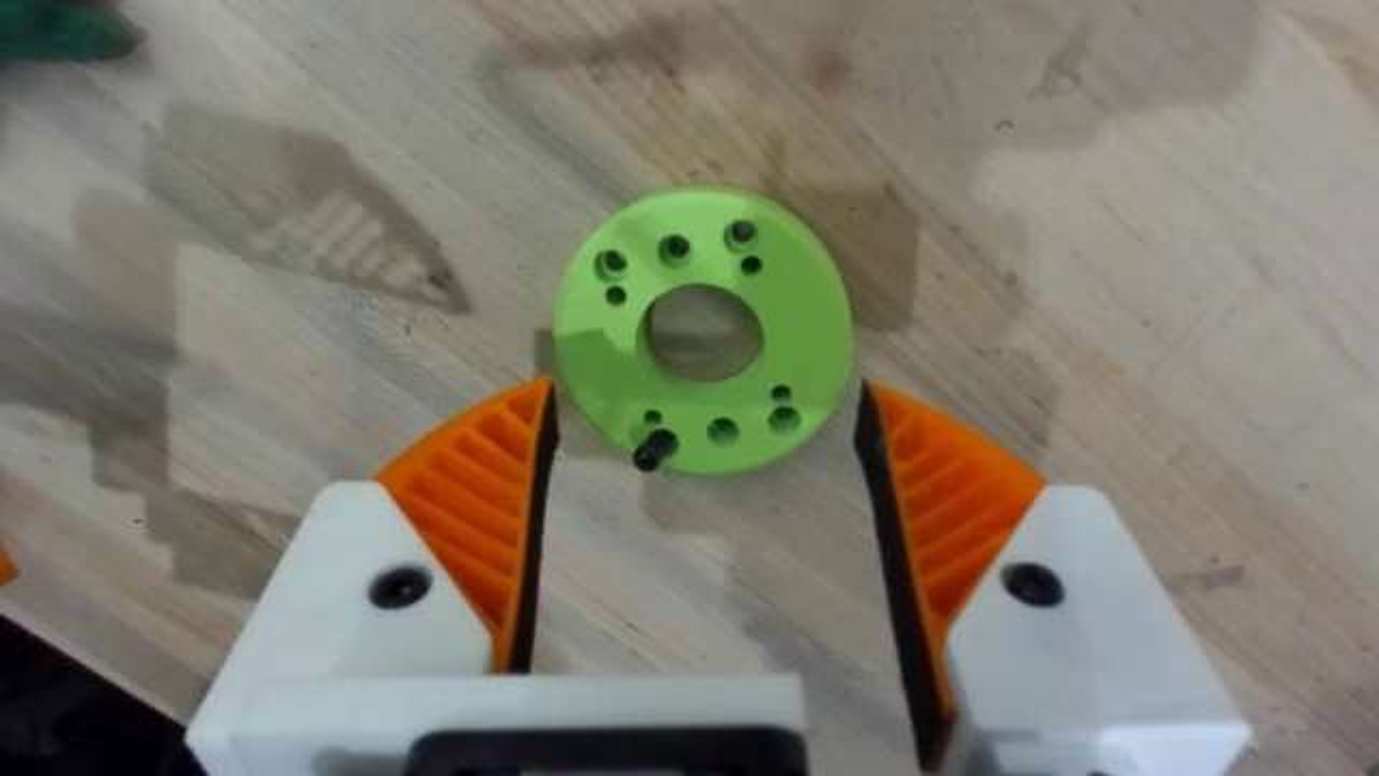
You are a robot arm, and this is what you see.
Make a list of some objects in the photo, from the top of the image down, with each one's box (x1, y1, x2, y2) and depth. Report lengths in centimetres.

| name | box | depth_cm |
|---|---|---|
| green round disc | [554, 188, 853, 474] | 22.9 |
| black screw | [631, 429, 679, 472] | 25.0 |
| black screw | [368, 565, 431, 610] | 10.2 |

